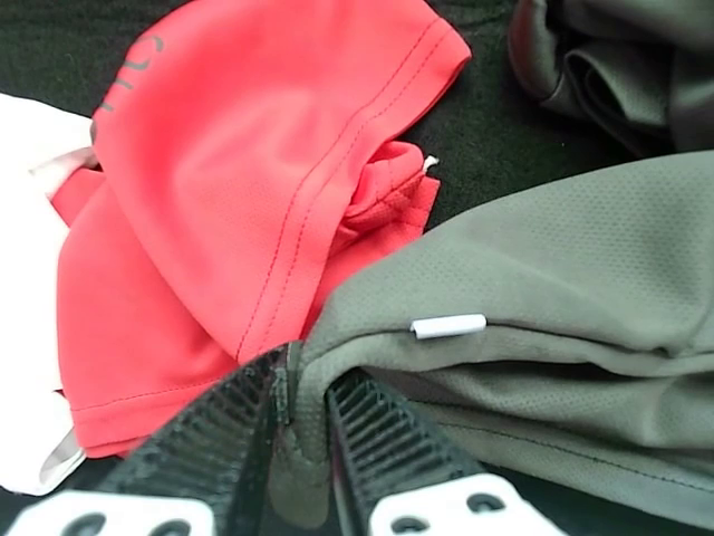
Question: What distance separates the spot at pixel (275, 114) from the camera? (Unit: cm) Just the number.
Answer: 20.1

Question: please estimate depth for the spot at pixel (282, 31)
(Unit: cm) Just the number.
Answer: 20.5

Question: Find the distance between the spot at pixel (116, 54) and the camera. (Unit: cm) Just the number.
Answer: 27.6

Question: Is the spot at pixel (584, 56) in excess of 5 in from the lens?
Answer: Yes

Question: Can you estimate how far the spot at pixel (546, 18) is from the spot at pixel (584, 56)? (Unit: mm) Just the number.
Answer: 20

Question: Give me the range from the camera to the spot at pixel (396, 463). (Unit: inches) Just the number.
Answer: 3.5

